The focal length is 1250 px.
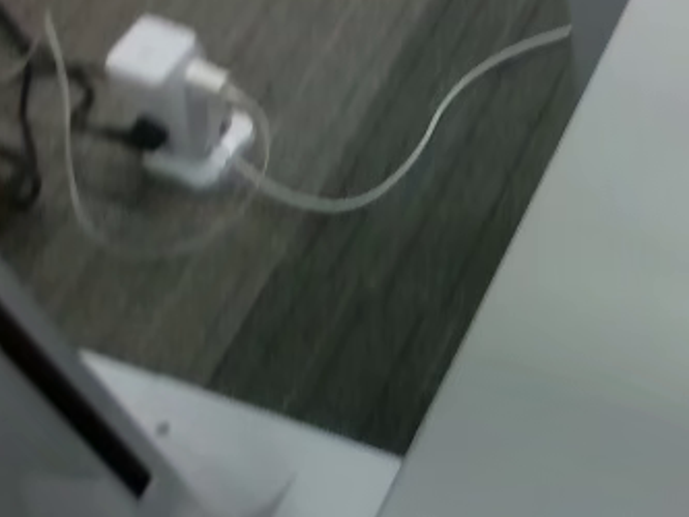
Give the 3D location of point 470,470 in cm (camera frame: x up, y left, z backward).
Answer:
(-4.8, -2.8, -27.7)

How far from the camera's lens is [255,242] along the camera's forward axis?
4.212 feet

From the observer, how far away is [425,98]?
134.3 centimetres

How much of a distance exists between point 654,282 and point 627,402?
0.033 m

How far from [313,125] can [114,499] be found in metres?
0.751

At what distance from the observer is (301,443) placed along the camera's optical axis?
85.9 cm

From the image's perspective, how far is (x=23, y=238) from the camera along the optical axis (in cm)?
135.4

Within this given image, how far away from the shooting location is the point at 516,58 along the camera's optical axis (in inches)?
53.15

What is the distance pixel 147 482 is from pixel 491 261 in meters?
0.586

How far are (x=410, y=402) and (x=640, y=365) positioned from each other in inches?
33.97

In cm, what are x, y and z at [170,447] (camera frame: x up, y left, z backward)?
(-13.1, 11.9, -87.8)

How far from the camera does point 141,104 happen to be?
4.198 ft

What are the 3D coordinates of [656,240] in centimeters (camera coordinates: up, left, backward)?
(0.5, -7.6, -30.2)

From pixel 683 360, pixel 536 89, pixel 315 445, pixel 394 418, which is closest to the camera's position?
pixel 683 360

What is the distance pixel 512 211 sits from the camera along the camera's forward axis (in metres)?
1.235

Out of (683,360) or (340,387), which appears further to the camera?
(340,387)

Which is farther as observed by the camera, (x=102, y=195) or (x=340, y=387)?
(x=102, y=195)

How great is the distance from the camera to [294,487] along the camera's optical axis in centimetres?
84.2

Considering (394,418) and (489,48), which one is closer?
(394,418)

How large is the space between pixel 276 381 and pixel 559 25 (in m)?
0.506

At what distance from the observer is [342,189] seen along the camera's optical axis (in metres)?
1.298

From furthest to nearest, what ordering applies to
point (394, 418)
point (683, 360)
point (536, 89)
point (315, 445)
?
point (536, 89), point (394, 418), point (315, 445), point (683, 360)

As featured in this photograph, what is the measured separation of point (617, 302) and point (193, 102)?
1.005 metres
